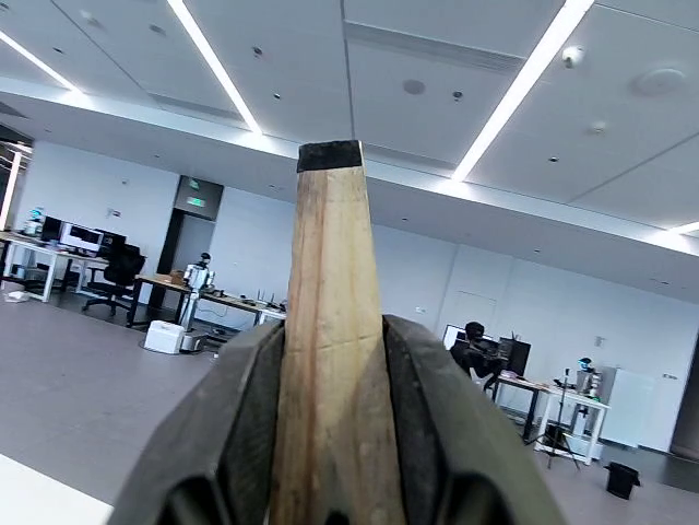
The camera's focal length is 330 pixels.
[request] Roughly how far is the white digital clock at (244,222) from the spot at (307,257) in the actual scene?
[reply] can't see any white digital clock
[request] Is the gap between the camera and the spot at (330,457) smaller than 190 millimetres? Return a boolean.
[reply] true
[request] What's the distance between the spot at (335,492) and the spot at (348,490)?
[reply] 3 millimetres
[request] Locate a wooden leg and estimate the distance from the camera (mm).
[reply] (324,360), 83 millimetres
